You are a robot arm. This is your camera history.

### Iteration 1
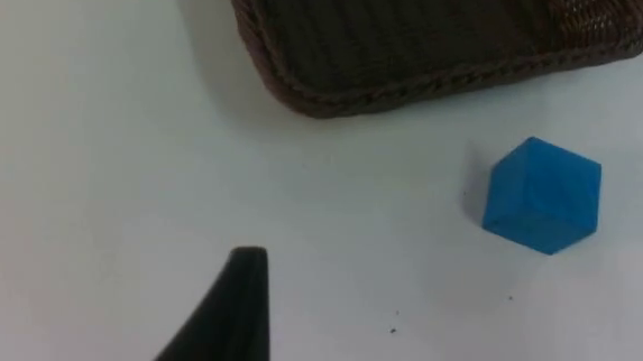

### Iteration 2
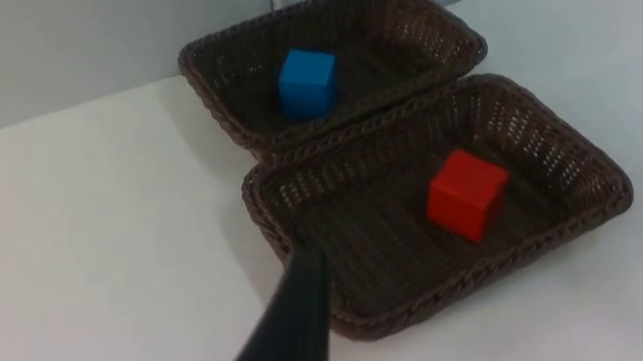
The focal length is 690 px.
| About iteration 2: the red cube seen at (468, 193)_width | 53 mm |
